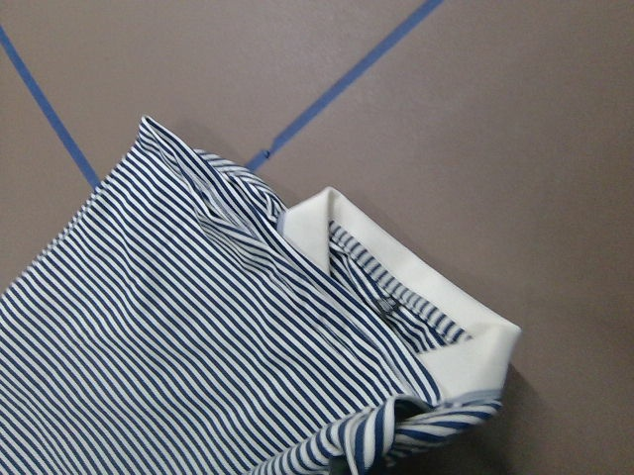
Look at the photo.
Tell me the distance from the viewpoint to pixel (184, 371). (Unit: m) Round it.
The camera is 0.32 m from pixel (184, 371).
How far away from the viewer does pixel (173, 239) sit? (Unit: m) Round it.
0.34 m or so.
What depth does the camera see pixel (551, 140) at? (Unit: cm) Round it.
It's about 30 cm away.
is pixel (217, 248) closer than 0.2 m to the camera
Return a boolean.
False
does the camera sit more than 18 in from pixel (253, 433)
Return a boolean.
False
